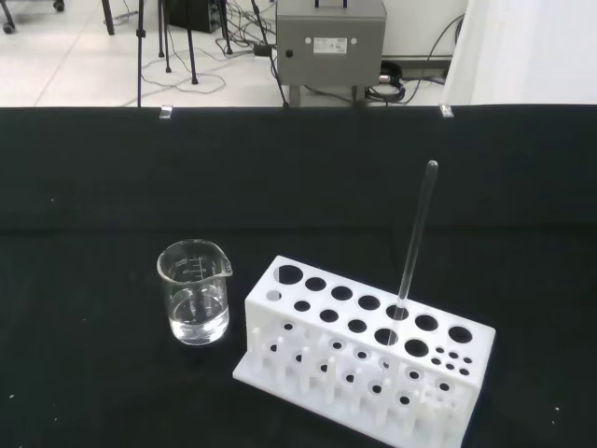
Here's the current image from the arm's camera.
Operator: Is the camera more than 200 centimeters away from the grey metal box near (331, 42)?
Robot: yes
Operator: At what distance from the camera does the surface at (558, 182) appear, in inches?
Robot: Around 34.2 inches.
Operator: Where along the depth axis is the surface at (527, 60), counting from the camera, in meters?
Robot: Roughly 1.377 meters from the viewpoint.
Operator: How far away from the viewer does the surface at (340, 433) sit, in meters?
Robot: The surface at (340, 433) sits about 0.544 meters away.
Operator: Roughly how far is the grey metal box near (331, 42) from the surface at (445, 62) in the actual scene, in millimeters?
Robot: Somewhere around 670 millimeters.
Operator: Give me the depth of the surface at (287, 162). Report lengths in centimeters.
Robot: About 89.6 centimeters.
